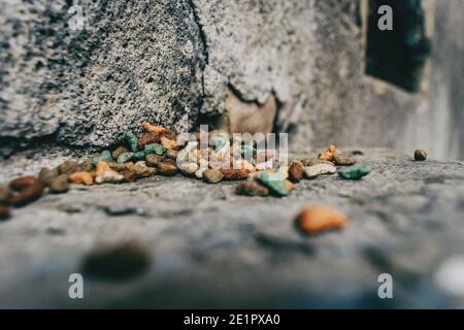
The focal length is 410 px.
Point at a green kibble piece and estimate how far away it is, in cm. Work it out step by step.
Pixel: (355, 172)
Edges: (338, 174), (370, 169)
Apparent size = √((370 − 338)² + (174 − 169)²) = 32 px
True size ≈ 1.1 cm
Distance = focal length × true size / apparent size = 410 × 1.1 / 32 = 14.1 cm
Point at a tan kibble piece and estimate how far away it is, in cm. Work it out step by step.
Pixel: (320, 220)
Edges: (296, 220), (346, 219)
Apparent size = √((346 − 296)² + (220 − 219)²) = 50 px
True size ≈ 1.3 cm
Distance = focal length × true size / apparent size = 410 × 1.3 / 50 = 10.7 cm
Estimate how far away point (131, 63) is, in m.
0.158
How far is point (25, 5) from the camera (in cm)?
12.6
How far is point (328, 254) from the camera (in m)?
0.094
